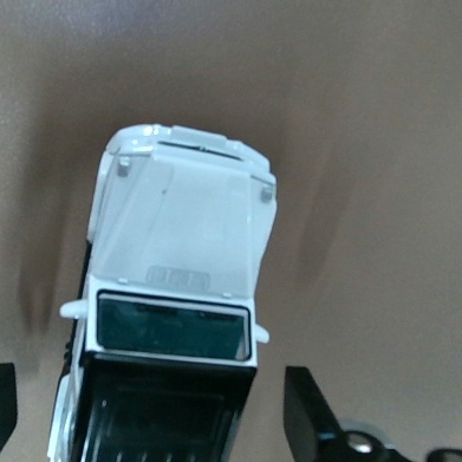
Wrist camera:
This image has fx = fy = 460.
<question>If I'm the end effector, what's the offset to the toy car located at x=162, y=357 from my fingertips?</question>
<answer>Move the gripper 0.5 cm to the right, 3.1 cm up and 5.1 cm back.</answer>
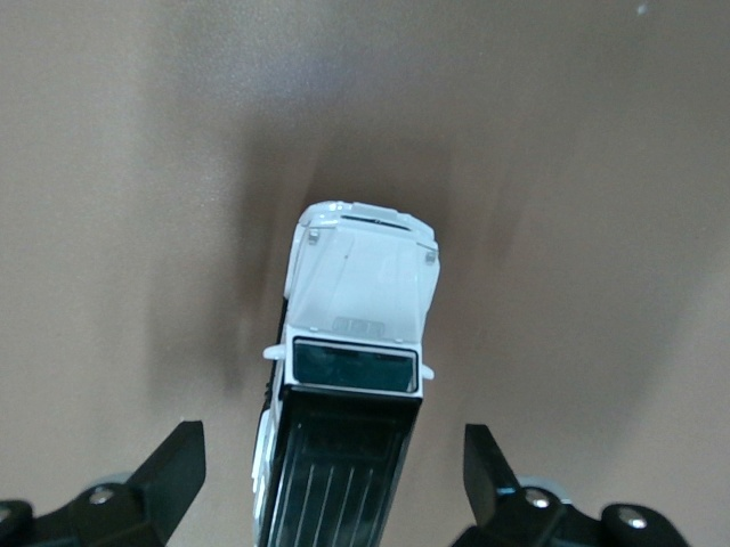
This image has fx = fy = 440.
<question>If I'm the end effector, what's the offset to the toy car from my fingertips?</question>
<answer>Move the gripper 0.5 cm to the right, 3.3 cm up and 2.6 cm back.</answer>
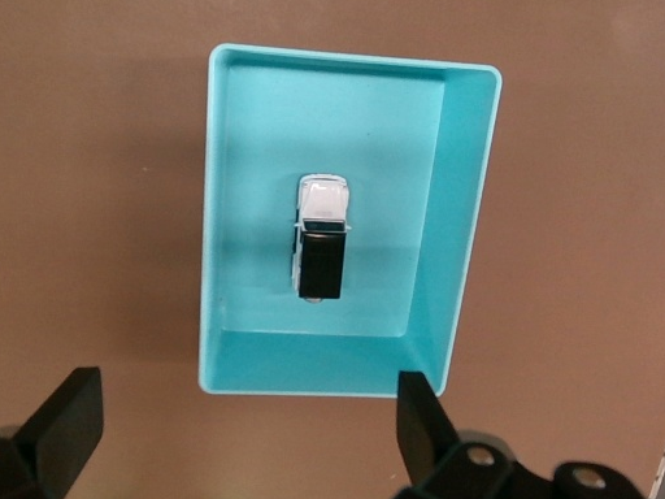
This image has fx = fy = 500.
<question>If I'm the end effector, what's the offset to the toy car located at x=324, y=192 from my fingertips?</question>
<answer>Move the gripper 5.0 cm to the right, 2.9 cm up and 33.7 cm forward.</answer>
